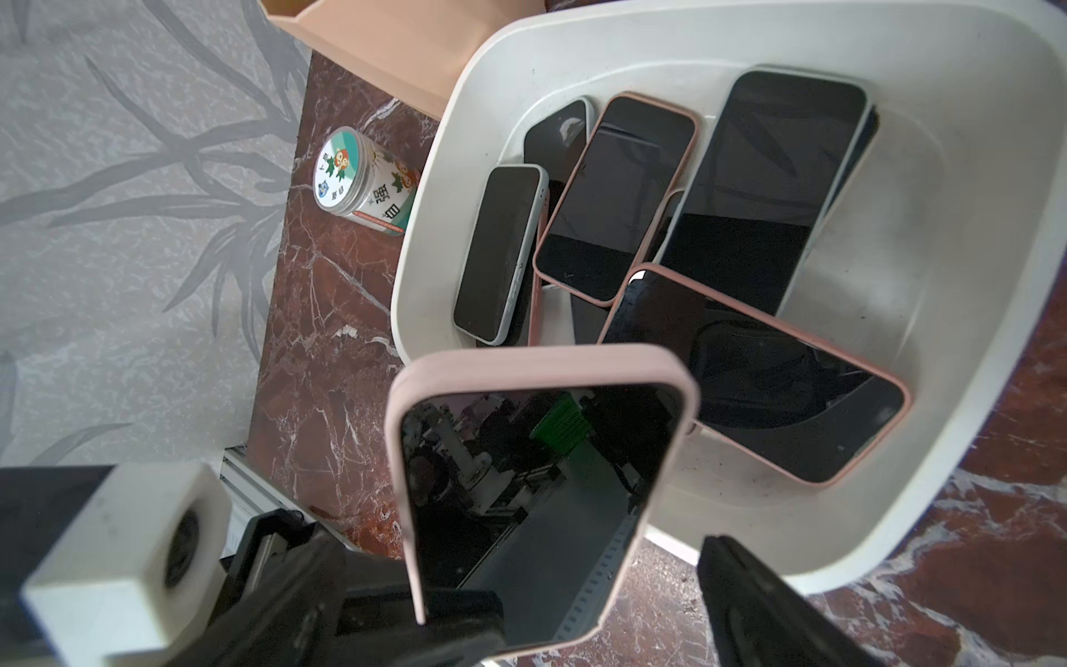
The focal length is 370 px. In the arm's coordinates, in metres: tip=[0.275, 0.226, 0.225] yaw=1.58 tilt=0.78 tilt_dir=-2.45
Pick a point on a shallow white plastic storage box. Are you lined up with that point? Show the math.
Shallow white plastic storage box: at (928, 274)
Spot straight below the gripper: (561, 524)
Gap right in the image ≈ 0.134 m
Gap up in the image ≈ 0.096 m
Image right, in the arm's axes = (cos(yaw), sin(yaw)) = (cos(1.58), sin(1.58)) = (-0.009, 1.000)
Image up, in the arm's axes = (-sin(yaw), cos(yaw)) = (-1.000, -0.009)
Move = gap right · image right + gap up · image up = 0.134 · (-0.009, 1.000) + 0.096 · (-1.000, -0.009) = (-0.097, 0.133) m
Goal = tip + move = (0.275, 0.226) + (-0.097, 0.133) = (0.178, 0.359) m
Distance to move = √((-0.097)² + 0.133²) = 0.165 m
Lined up (within 0.02 m)? 0.165 ≥ 0.02, so no
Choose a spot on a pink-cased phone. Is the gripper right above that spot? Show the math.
Pink-cased phone: at (664, 272)
Spot straight below the gripper: (561, 524)
Gap right in the image ≈ 0.010 m
Gap up in the image ≈ 0.098 m
Image right, in the arm's axes = (cos(yaw), sin(yaw)) = (cos(1.58), sin(1.58)) = (-0.009, 1.000)
Image up, in the arm's axes = (-sin(yaw), cos(yaw)) = (-1.000, -0.009)
Move = gap right · image right + gap up · image up = 0.010 · (-0.009, 1.000) + 0.098 · (-1.000, -0.009) = (-0.098, 0.009) m
Goal = tip + move = (0.275, 0.226) + (-0.098, 0.009) = (0.177, 0.235) m
Distance to move = √((-0.098)² + 0.009²) = 0.098 m
Lined up (within 0.02 m)? 0.098 ≥ 0.02, so no
